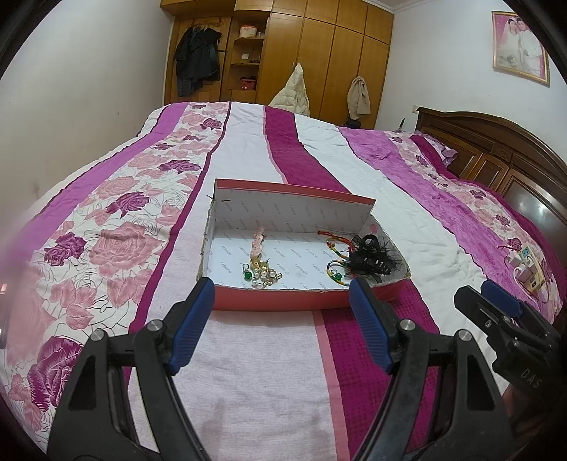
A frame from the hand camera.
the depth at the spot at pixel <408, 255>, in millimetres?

363 mm.

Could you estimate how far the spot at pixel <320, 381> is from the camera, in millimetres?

172 mm.

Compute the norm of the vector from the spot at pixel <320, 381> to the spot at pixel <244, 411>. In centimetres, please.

8.0 cm.

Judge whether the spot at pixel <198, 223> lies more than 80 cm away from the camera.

Nope.

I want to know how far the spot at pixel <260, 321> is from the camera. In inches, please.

8.9 in.

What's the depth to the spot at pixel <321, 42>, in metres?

1.850 m.

